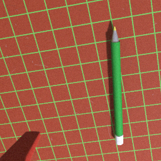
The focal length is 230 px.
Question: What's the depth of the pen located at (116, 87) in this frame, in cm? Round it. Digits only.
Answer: 20

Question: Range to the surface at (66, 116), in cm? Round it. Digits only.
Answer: 23

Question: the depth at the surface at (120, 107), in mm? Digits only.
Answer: 207

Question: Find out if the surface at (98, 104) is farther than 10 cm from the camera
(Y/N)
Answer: Y

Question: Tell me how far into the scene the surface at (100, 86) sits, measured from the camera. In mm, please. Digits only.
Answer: 209

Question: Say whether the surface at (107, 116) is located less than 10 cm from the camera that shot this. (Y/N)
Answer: N

